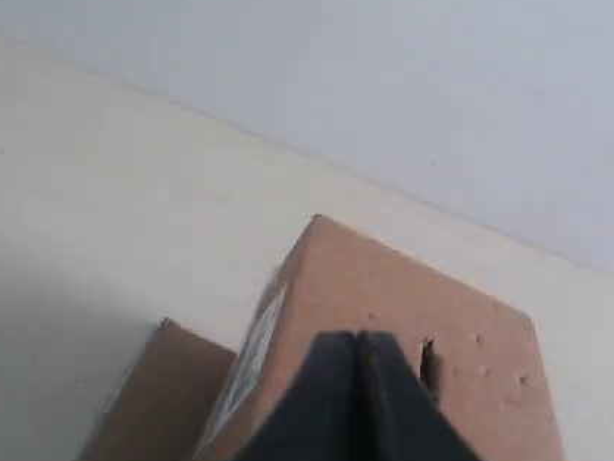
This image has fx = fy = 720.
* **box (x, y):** (475, 357)
